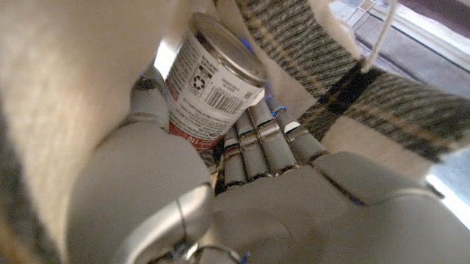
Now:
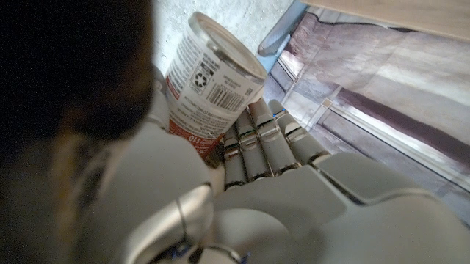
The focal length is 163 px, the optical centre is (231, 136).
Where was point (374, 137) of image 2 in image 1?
[419, 44]
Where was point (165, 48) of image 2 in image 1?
out of view
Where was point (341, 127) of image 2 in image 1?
[377, 36]
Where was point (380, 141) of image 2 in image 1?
[424, 48]
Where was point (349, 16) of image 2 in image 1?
out of view
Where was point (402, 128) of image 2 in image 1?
out of view
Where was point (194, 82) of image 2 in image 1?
moved
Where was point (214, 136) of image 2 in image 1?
moved
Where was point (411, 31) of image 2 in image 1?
out of view
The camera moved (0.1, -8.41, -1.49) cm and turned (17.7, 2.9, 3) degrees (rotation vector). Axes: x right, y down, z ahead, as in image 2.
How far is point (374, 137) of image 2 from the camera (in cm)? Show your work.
In image 1: (419, 44)
Lens distortion: small, but non-square pixels can throw off triangulation
Depth ≈ 41.6 cm
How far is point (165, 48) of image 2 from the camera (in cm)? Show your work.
In image 1: out of view, so can't triangulate
Depth ≈ 58.2 cm
